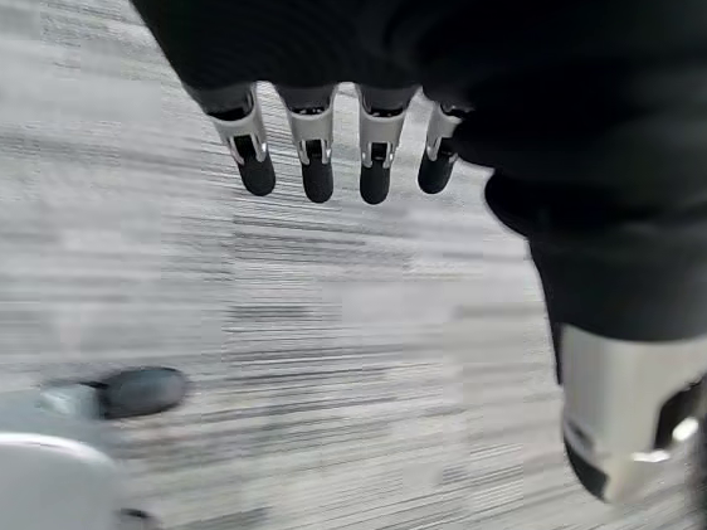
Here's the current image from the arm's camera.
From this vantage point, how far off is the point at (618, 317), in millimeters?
61 mm
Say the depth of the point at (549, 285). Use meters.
0.072 m
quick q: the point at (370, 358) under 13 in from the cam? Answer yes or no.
No
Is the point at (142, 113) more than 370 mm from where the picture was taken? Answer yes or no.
Yes
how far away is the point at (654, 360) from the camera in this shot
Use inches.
2.4 in
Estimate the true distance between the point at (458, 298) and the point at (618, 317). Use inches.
29.5 in
